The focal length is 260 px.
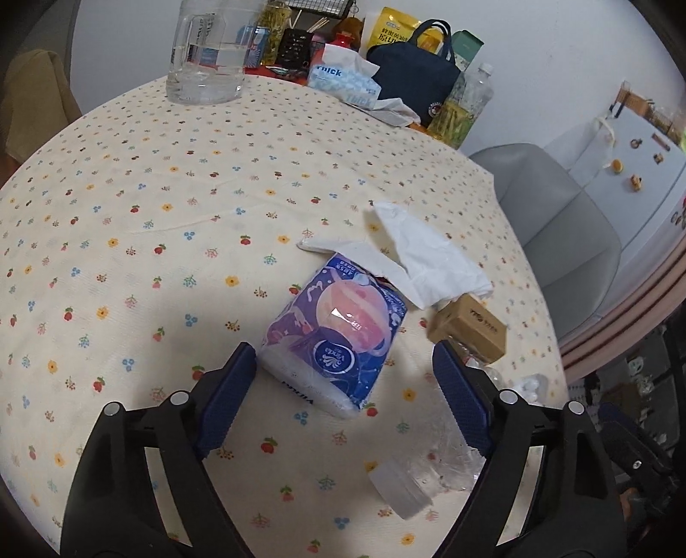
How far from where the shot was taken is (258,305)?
0.447 ft

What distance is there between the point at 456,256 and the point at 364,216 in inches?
3.28

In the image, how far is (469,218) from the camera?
0.999ft

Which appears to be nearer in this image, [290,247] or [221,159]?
[290,247]

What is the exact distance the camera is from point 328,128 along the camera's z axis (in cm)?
31.4

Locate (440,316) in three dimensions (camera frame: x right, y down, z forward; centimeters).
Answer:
(6.5, 2.8, 16.7)

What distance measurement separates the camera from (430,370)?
0.150 m

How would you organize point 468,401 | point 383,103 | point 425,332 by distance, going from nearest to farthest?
1. point 468,401
2. point 425,332
3. point 383,103

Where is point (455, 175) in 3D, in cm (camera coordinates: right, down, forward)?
(18.5, -16.3, 38.5)

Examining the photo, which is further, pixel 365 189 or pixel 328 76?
pixel 328 76

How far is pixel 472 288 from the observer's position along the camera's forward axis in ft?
0.525

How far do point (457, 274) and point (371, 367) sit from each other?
9.2cm

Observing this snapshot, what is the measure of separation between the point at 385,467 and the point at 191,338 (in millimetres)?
115

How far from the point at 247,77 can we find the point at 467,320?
1.685 feet

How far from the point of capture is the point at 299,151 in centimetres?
24.6

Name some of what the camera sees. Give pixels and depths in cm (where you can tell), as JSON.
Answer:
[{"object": "purple tissue pack", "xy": [339, 335], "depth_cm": 11.9}, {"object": "flowered tablecloth", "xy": [150, 241], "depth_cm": 13.1}, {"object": "crushed clear plastic bottle", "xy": [412, 477]}, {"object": "small cardboard box", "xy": [472, 326], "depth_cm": 14.2}, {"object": "crumpled white tissue", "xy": [429, 258], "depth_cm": 17.1}]

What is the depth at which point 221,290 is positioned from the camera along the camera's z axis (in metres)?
0.133

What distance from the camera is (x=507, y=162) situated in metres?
0.510
